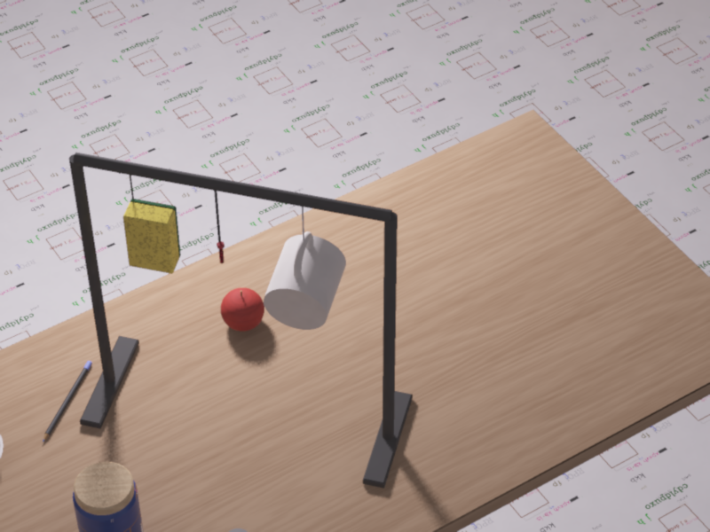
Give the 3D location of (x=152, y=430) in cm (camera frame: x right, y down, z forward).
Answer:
(-27.7, 22.5, 258.4)

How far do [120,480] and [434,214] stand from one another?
74.8 centimetres

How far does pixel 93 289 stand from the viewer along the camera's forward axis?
2.486 m

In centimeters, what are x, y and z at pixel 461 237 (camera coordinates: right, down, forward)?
(16.0, -4.3, 283.3)

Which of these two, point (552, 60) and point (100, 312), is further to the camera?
point (552, 60)

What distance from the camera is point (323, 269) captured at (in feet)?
7.713

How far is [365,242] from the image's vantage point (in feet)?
9.273

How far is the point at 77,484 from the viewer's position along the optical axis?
92.21 inches

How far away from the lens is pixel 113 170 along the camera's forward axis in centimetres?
231.0

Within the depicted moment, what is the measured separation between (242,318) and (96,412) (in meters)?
0.246

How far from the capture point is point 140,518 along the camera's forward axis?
7.844 feet

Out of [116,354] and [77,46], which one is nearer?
[116,354]

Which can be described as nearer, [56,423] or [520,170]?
[56,423]

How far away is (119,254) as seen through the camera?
149.22 inches

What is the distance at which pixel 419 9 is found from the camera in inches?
169.91

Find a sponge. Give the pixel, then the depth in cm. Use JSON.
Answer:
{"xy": [152, 236], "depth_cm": 234.0}

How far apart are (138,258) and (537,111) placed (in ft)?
6.084

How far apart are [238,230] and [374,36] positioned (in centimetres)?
66.8

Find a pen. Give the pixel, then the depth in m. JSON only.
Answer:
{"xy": [67, 400], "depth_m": 2.612}
